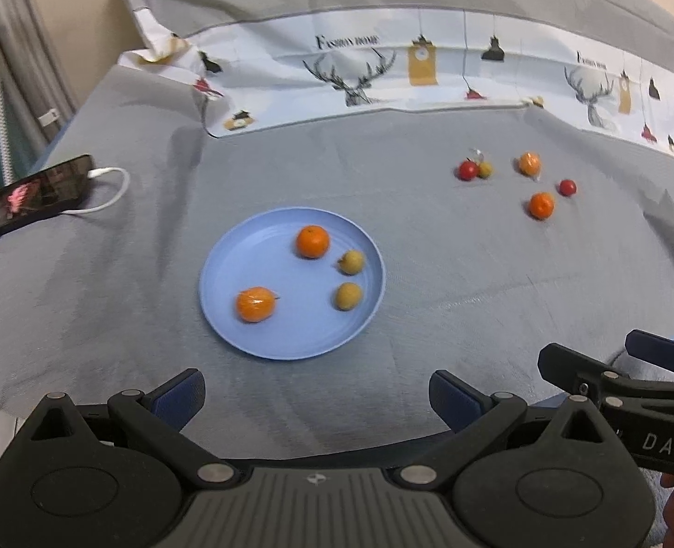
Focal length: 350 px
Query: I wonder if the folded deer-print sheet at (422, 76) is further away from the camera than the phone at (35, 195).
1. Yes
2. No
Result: 1
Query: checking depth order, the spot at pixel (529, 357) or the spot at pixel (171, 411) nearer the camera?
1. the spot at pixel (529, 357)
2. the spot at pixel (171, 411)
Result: 2
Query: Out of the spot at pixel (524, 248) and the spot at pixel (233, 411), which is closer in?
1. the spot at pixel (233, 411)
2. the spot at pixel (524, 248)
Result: 1
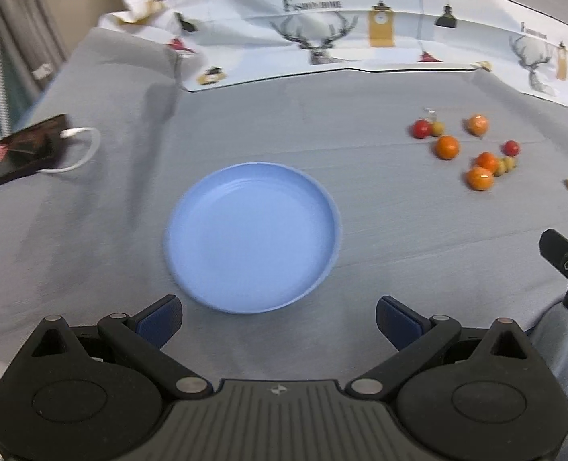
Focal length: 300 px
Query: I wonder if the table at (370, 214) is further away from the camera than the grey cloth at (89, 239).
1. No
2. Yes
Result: 2
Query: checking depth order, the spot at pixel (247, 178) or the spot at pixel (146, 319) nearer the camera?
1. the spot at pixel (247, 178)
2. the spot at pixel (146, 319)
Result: 2
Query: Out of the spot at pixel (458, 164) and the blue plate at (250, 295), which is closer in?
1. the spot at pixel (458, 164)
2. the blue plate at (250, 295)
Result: 2
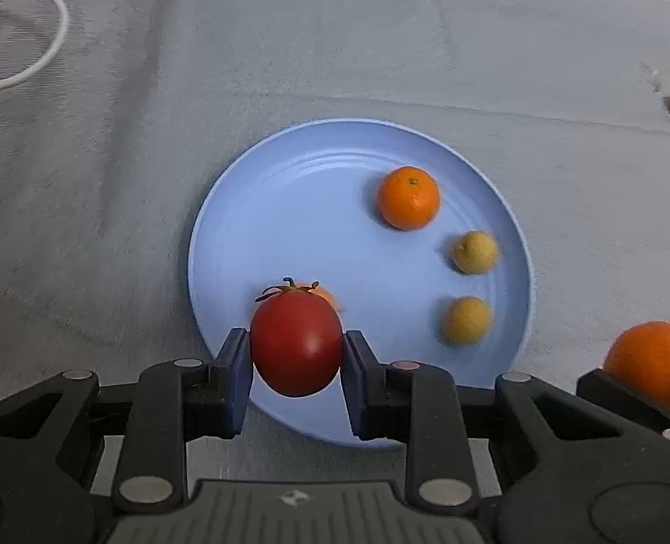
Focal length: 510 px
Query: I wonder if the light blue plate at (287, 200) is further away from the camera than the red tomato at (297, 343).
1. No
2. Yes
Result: 2
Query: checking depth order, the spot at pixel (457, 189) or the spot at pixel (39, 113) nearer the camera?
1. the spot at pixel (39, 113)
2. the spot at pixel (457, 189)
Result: 1
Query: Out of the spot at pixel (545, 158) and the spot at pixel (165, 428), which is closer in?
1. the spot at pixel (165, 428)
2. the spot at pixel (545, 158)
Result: 1
